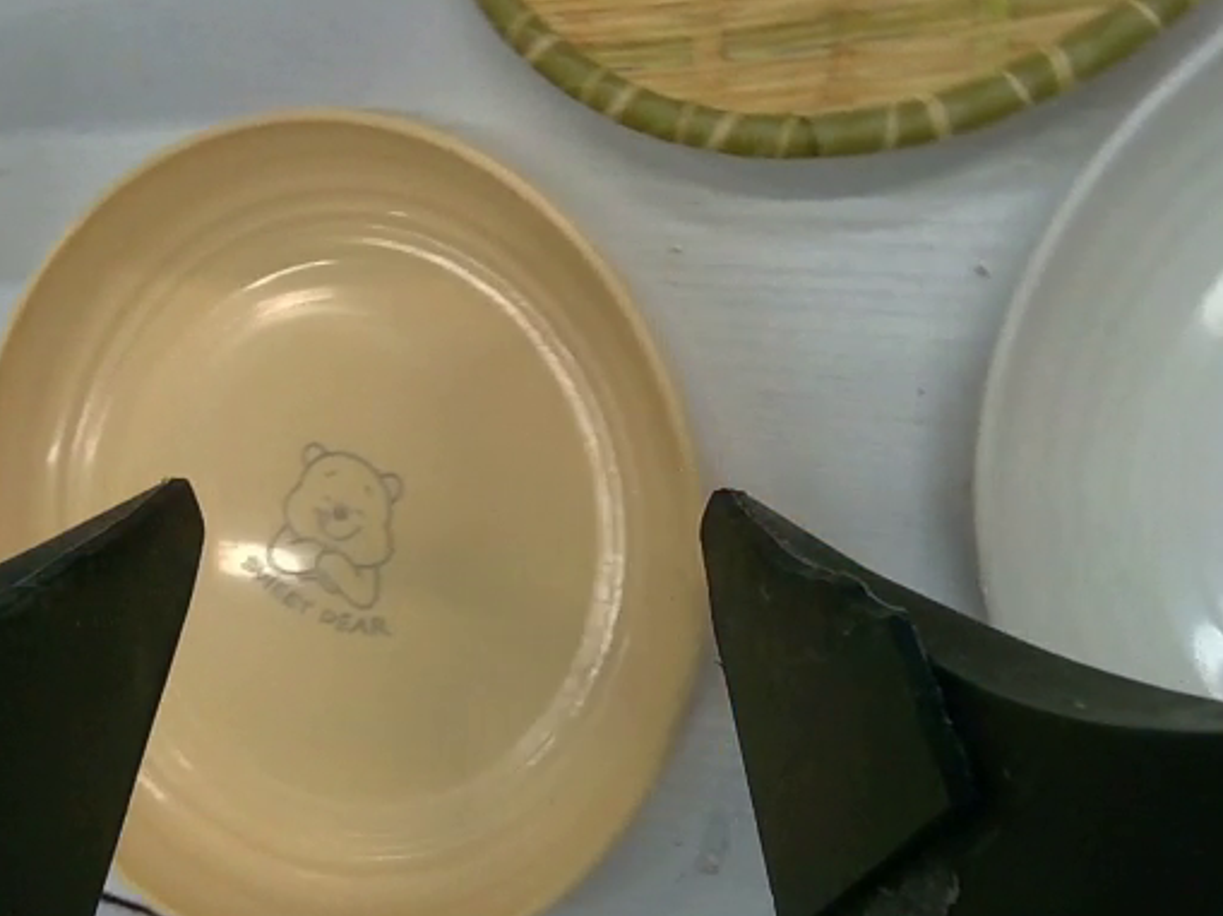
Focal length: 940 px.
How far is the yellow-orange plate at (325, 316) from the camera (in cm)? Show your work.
Physical size ≈ 19.6 cm
Edge pixels: (173, 152), (530, 914)
Apparent size = √((530 − 173)² + (914 − 152)²) = 841 px
Depth = focal length × physical size / apparent size = 940 × 19.6 / 841 = 21.9 cm
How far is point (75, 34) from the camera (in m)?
0.27
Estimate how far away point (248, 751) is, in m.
0.25
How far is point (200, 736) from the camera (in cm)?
25.6
